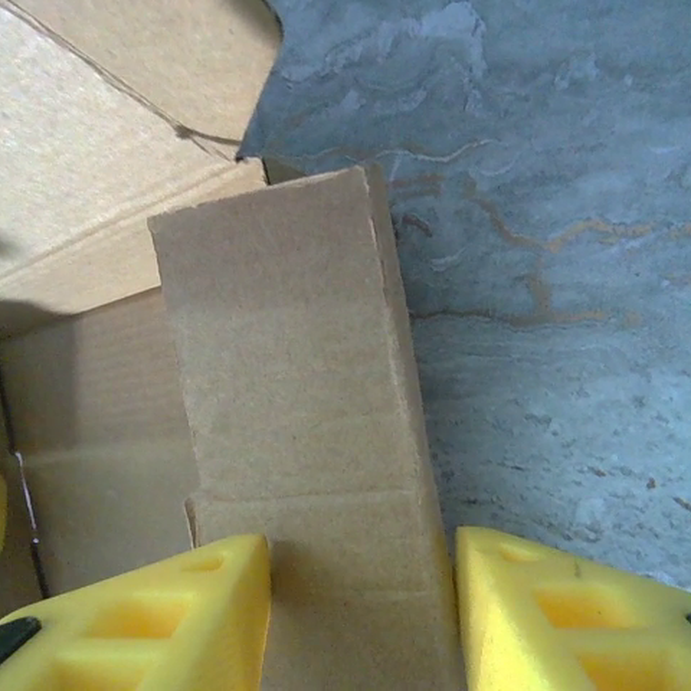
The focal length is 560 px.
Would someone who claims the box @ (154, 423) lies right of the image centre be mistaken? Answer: Yes
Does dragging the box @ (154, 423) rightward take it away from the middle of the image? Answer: No
